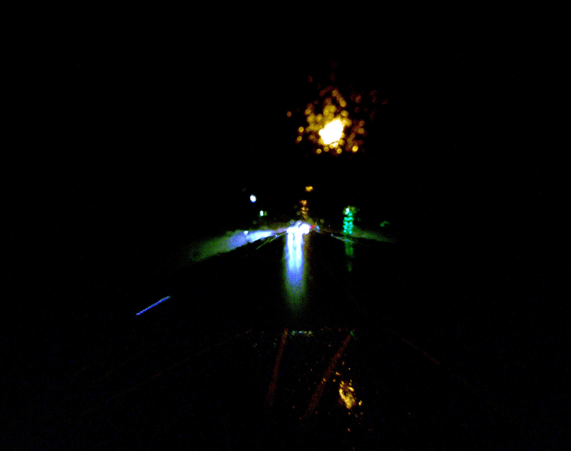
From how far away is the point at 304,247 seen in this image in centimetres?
1458

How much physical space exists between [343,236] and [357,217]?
9.34 ft

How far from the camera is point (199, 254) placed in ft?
26.8

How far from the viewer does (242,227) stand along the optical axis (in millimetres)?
15650

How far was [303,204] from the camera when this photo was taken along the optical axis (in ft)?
108

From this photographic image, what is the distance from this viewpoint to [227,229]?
11924 millimetres

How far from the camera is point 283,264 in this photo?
28.6 feet

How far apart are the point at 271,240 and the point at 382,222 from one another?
11175 millimetres

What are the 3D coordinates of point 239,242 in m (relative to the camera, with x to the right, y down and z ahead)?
(-3.31, 1.06, 14.13)

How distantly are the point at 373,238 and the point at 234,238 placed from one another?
10.8m

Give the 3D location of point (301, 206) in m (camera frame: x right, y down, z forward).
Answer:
(2.79, -3.97, 37.21)

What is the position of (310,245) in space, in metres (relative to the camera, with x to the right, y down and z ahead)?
(1.88, 1.39, 15.68)

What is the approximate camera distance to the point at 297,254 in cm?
1122

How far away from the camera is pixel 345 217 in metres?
25.5

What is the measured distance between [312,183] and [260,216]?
9.22 metres

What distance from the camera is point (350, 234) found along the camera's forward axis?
2302 centimetres
